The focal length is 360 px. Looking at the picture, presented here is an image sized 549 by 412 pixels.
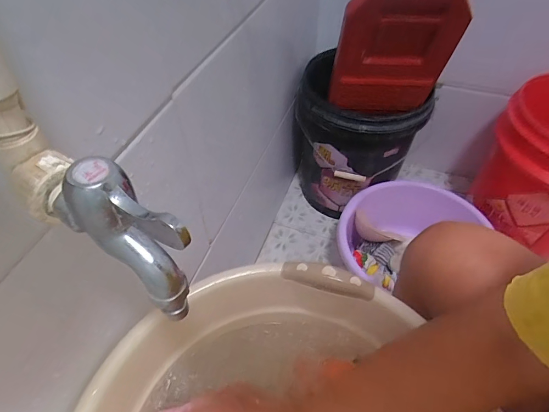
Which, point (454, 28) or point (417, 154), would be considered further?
point (417, 154)

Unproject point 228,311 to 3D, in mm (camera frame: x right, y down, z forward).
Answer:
(-61, 137, 477)

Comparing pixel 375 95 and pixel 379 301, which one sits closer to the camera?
pixel 379 301

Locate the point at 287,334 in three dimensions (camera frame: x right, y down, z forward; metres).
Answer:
(0.019, 0.178, 0.506)

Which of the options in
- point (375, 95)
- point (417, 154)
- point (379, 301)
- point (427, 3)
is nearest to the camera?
point (379, 301)

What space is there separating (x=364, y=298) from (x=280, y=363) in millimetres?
151

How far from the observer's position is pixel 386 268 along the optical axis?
862 millimetres

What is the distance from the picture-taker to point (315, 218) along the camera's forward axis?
1.081 meters

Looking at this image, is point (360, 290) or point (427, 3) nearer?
point (360, 290)

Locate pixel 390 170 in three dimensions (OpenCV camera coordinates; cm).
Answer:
(28.4, -8.8, 89.5)

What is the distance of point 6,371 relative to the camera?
288mm

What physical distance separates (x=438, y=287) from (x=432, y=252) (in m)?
0.039

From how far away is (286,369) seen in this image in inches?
19.24

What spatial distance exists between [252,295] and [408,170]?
0.909 m

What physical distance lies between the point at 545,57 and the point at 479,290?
0.783 metres

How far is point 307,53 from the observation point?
119.5 centimetres

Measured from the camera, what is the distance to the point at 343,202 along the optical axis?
1007 mm

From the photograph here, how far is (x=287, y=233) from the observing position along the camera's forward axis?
104.5 centimetres

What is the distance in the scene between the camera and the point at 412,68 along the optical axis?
68.0 cm

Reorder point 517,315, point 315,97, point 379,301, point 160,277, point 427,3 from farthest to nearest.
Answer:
1. point 315,97
2. point 427,3
3. point 379,301
4. point 517,315
5. point 160,277

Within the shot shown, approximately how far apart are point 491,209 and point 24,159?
0.972m

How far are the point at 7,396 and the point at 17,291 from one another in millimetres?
97

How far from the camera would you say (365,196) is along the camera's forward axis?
884 mm
